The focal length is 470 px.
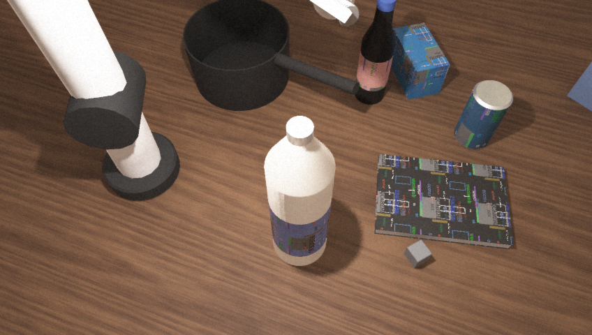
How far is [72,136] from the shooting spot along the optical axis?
66.4 cm

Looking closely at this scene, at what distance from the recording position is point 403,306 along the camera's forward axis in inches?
28.13

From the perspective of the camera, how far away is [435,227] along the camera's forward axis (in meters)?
0.765

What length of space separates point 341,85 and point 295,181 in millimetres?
287

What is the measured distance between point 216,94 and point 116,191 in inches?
10.04

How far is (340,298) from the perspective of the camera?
72.1 centimetres

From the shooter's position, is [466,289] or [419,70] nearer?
[466,289]

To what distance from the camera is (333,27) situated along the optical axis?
104.6 cm

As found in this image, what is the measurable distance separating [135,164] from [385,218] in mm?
421

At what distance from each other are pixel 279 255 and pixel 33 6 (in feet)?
1.556

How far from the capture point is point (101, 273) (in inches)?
29.30

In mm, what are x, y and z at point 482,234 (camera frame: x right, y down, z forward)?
(303, 109, 757)

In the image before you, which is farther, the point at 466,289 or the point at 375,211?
the point at 375,211

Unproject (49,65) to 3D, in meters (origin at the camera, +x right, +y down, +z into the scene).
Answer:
(-0.523, -0.215, 0.988)

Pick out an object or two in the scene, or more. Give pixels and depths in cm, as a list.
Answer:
- bottle (376, 54): 81.3 cm
- can (483, 114): 78.3 cm
- book (442, 202): 79.0 cm
- pot (243, 47): 100.9 cm

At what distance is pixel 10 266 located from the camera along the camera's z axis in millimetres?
752

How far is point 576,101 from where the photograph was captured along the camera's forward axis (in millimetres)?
925

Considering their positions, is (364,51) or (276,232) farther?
(364,51)
